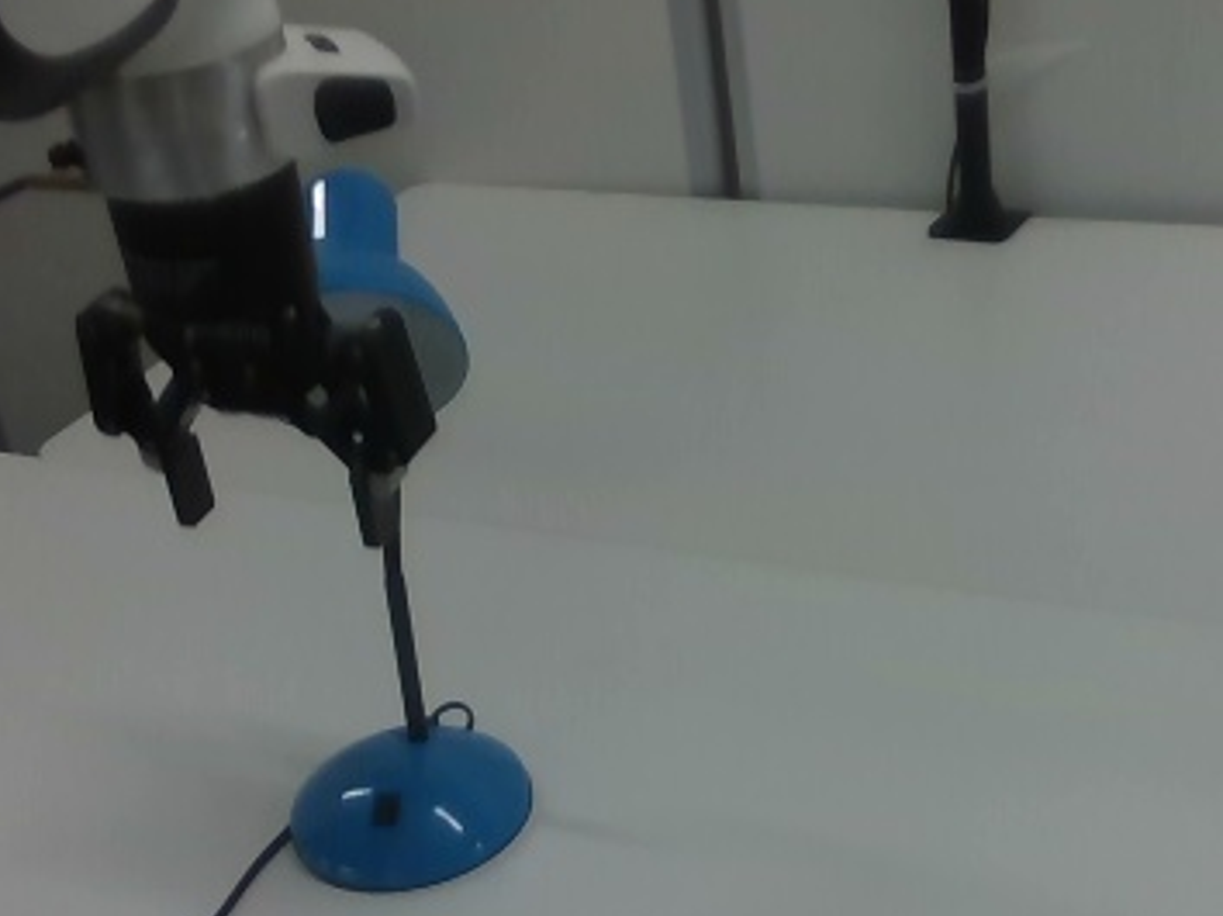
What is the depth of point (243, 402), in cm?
87.5
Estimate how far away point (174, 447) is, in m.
0.911
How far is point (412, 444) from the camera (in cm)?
86.5
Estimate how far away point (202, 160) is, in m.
0.783
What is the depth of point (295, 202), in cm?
82.9
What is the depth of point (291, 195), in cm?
82.5
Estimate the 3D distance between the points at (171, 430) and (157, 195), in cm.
13.4
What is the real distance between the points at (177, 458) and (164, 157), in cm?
16.8
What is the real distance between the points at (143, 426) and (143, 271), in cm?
10.3
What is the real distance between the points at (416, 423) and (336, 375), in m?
0.041
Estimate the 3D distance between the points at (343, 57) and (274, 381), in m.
0.132
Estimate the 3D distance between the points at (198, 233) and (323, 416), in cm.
9.4
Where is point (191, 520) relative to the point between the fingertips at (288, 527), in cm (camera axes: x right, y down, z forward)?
-4.4, -0.3, 0.5
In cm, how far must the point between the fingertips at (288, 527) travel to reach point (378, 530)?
5.1
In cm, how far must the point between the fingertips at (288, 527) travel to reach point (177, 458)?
5.6
